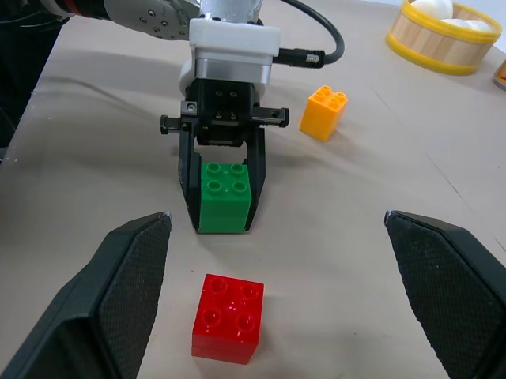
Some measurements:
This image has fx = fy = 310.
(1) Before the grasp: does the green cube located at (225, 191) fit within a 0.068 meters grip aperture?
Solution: Yes
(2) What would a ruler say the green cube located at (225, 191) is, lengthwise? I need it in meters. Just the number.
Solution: 0.046
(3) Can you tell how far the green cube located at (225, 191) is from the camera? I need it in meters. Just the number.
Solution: 0.198
